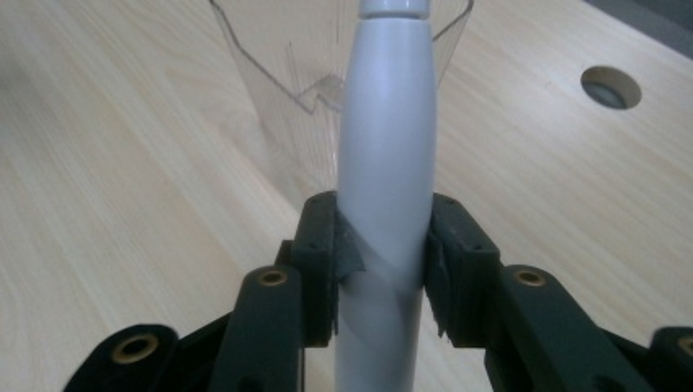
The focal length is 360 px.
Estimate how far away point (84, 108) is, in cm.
28.0
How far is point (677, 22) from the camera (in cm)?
134.5
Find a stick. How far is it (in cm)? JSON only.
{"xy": [384, 164], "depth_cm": 8.4}
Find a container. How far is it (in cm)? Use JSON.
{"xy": [317, 74], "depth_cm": 29.3}
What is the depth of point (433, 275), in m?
0.087
